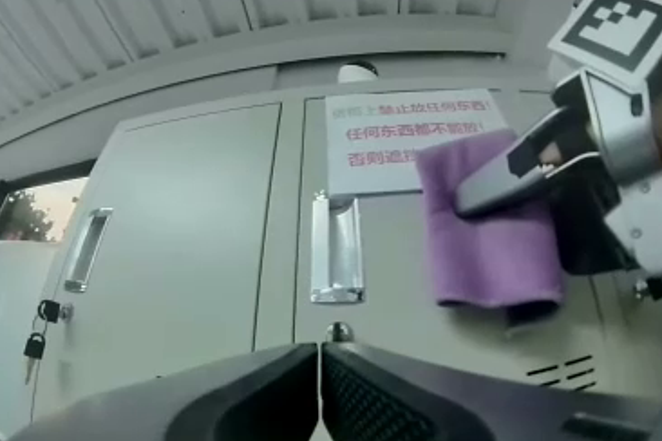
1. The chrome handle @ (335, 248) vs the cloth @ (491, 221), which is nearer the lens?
I'd say the cloth.
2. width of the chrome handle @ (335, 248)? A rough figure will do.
Something like 4 cm.
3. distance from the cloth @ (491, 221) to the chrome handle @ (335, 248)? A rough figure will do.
Close to 12 cm.
